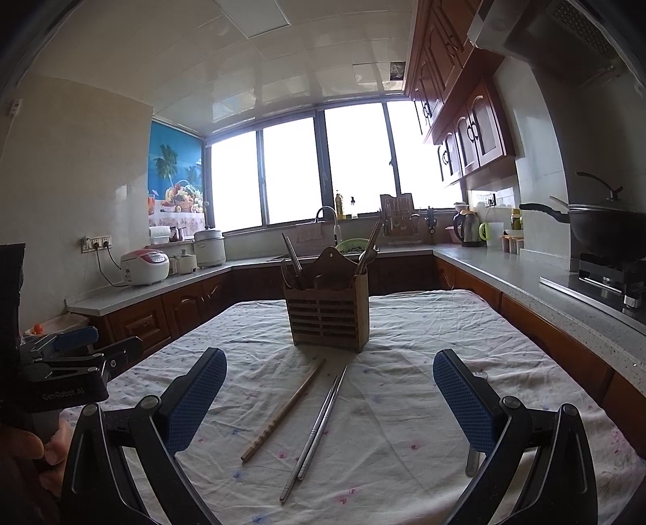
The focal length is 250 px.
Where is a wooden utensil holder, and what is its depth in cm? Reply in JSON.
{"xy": [326, 318], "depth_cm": 45.0}
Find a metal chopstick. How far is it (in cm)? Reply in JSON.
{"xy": [328, 410], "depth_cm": 27.8}
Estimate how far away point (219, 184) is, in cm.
249.1
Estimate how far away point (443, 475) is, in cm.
15.3
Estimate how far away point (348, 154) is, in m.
2.192
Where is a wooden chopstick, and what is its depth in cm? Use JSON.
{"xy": [297, 396], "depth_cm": 31.2}
